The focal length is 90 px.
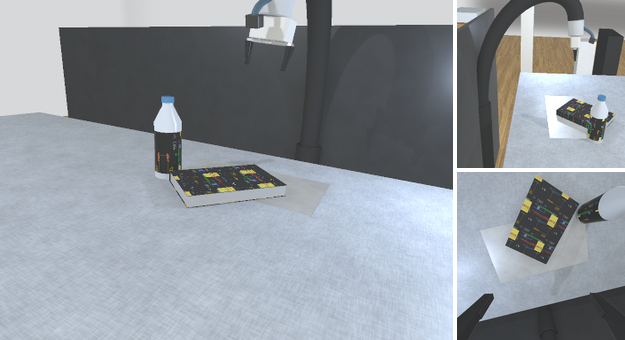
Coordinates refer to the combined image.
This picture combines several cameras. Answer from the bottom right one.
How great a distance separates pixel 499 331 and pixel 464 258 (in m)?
0.459

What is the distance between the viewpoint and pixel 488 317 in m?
0.410

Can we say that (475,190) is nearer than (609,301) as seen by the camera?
Yes

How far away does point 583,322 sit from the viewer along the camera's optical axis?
478 millimetres

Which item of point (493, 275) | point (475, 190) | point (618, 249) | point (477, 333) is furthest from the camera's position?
point (477, 333)

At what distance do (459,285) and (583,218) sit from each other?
0.515 meters

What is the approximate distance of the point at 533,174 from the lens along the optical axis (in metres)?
0.290

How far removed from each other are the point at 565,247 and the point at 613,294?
1.755ft

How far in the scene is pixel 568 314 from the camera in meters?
0.536

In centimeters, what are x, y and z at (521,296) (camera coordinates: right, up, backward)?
(-8.5, -17.5, -39.9)

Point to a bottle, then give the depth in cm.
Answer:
(603, 207), 20.6 cm

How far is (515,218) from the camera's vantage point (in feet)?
1.043

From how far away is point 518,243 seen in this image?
31.3 cm

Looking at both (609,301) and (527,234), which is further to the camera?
(609,301)

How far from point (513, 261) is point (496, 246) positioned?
8.1 centimetres

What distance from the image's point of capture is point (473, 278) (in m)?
0.357

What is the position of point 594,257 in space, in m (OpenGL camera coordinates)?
(0.223, -0.006, -0.386)

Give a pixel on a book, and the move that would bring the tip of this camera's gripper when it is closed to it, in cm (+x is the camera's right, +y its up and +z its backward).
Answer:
(541, 221), offset (0.2, 15.0, -21.7)

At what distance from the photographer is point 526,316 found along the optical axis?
57.6cm
